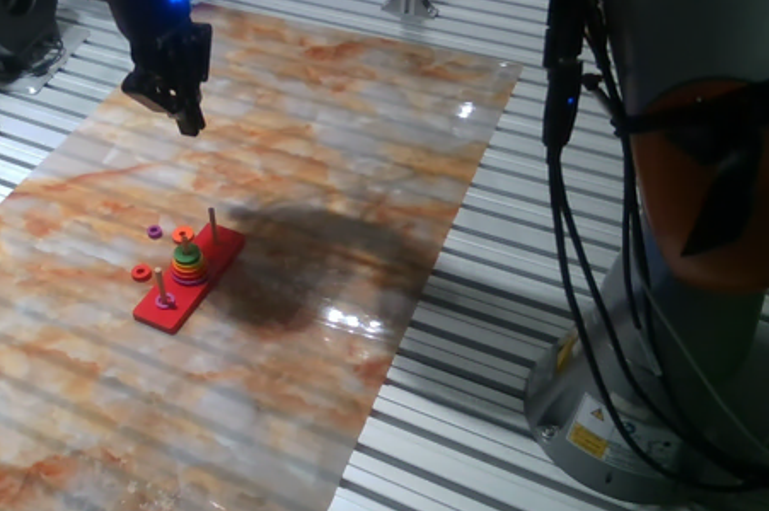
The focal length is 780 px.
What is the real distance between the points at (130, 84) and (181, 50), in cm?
6.9
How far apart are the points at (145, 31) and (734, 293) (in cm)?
52.7
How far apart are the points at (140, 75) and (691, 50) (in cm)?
47.6
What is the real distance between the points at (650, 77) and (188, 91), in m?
0.473
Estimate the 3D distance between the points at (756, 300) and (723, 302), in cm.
1.8
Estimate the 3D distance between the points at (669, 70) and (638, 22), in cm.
3.4
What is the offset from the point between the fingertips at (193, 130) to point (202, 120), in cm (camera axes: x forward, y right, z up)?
-0.6, 1.0, 1.0
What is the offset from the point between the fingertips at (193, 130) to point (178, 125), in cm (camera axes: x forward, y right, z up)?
-2.7, -1.3, 0.0
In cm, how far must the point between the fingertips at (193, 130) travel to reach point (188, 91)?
4.3
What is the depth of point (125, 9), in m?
0.708
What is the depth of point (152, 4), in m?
0.702
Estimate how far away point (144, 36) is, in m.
0.723
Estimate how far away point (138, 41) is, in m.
0.728
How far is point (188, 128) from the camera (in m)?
0.818
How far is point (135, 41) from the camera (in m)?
0.730
